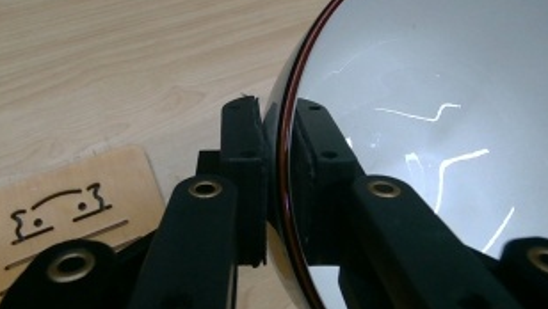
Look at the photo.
foreground pick, the small wooden board at (x=61, y=215) vs the point at (x=171, y=70):
The small wooden board at (x=61, y=215).
measured depth of the point at (x=283, y=103):
10cm.
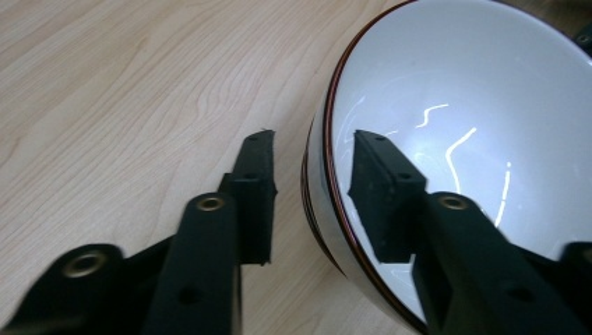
foreground pick, the point at (x=288, y=170) vs the point at (x=261, y=143):
The point at (x=261, y=143).
measured depth of the point at (x=104, y=41):
24cm.
